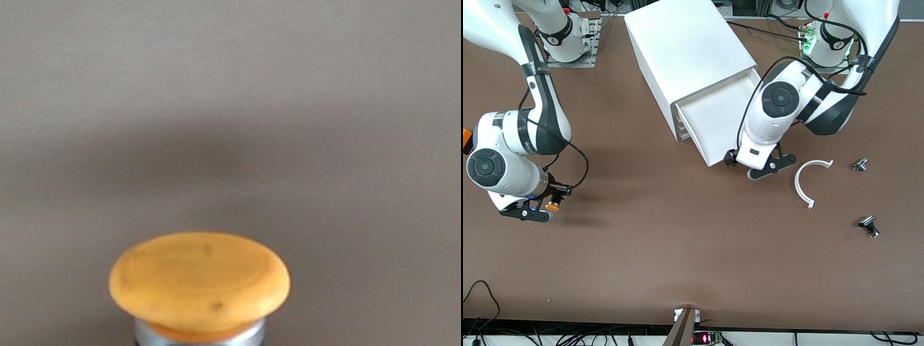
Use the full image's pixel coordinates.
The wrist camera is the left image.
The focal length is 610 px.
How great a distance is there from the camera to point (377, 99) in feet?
0.889

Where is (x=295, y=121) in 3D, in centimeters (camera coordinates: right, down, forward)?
(2.8, -2.2, 27.0)

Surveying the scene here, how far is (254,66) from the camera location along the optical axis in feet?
0.874

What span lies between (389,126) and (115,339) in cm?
15.8

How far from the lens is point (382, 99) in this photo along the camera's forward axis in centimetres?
27.1

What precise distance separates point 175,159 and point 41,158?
0.188 feet

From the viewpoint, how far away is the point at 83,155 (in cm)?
26.6

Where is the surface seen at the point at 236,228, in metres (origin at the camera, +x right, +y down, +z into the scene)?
(0.003, 0.026, 0.274)

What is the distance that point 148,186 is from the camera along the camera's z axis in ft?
0.885

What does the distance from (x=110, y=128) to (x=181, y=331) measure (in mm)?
153

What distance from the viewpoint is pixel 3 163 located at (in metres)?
0.265

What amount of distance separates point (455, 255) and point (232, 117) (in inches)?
4.84

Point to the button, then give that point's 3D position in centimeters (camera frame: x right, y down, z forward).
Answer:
(198, 289), at (-0.7, 2.5, 12.9)

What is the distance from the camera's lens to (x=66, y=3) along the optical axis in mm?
259

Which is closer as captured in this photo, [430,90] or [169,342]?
[169,342]

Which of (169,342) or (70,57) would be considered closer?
(169,342)

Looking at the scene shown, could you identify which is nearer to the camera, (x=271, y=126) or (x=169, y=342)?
(x=169, y=342)

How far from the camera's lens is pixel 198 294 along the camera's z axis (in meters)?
0.128
